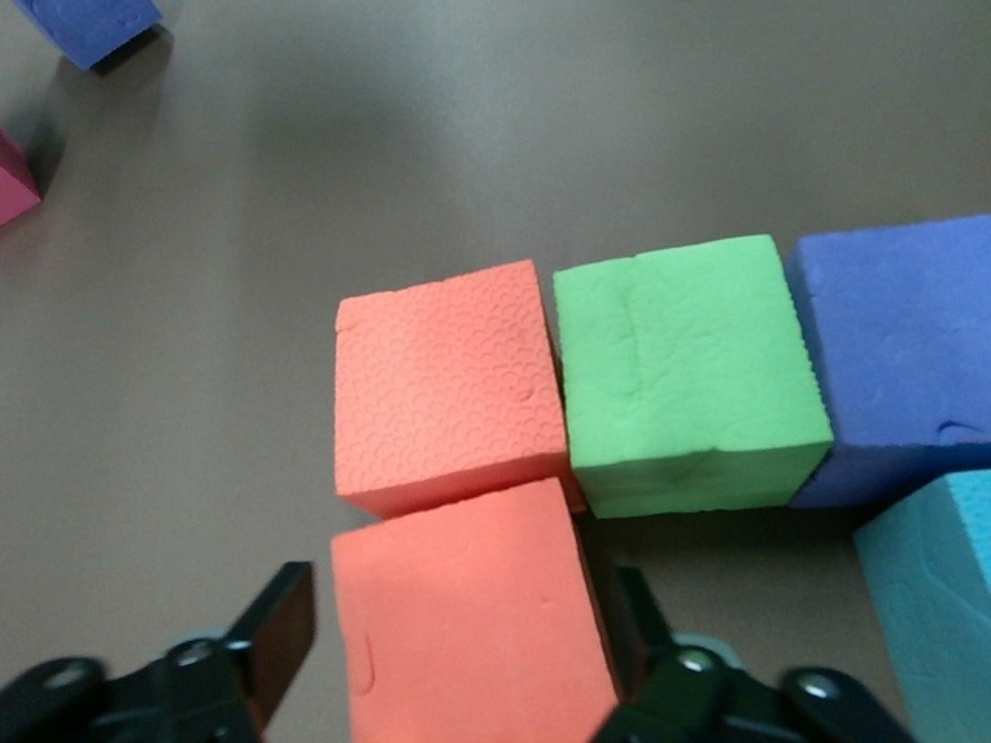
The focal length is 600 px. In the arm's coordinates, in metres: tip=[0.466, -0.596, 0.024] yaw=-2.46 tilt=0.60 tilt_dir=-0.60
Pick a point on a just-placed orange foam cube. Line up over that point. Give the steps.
Just-placed orange foam cube: at (465, 633)
Where the gripper would land: (462, 605)
Gap right in the picture ≈ 0.009 m
Gap up in the picture ≈ -0.010 m
Picture right, in the arm's axes = (cos(yaw), sin(yaw)) = (cos(-2.46), sin(-2.46)) = (-0.777, -0.630)
Picture up, in the arm's axes = (-sin(yaw), cos(yaw)) = (0.630, -0.777)
Move = gap right × picture right + gap up × picture up = 0.009 × (-0.777, -0.630) + (-0.010) × (0.630, -0.777) = (-0.013, 0.002) m
Goal = tip + move = (0.466, -0.596) + (-0.013, 0.002) = (0.453, -0.594) m
Distance to move = √((-0.013)² + 0.002²) = 0.013 m
Lined up already (within 0.02 m)? 0.013 < 0.02, so yes
